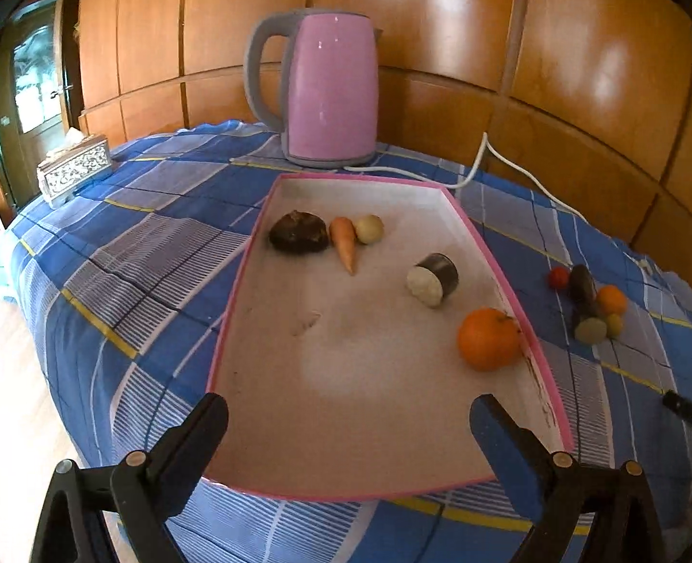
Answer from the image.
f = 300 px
what's the real distance pixel (317, 302) to the pink-rimmed tray at (538, 359)
Round it.

16 cm.

Check if pixel (223, 137) is closer to camera than the pink-rimmed tray at (538, 359). Return a boolean.

False

Relative to the camera, is pixel (246, 157) farther off than pixel (410, 334)? Return a boolean.

True

From the camera's point of view, is pixel (317, 302) more than 9 cm away? Return a boolean.

True

Estimate the real-world distance between pixel (248, 361) and pixel (246, 157). Round it.

39 cm.

